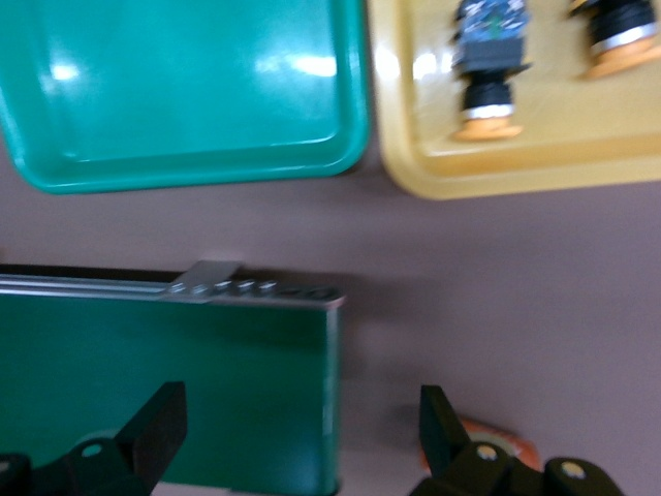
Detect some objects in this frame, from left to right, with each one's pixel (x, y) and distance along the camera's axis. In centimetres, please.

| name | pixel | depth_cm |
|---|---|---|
| green plastic tray | [79, 358] | 27.0 |
| green plastic tray | [96, 95] | 28.2 |
| orange plastic part | [481, 129] | 24.2 |
| yellow plastic tray | [578, 132] | 25.5 |
| orange plastic part | [617, 60] | 22.1 |

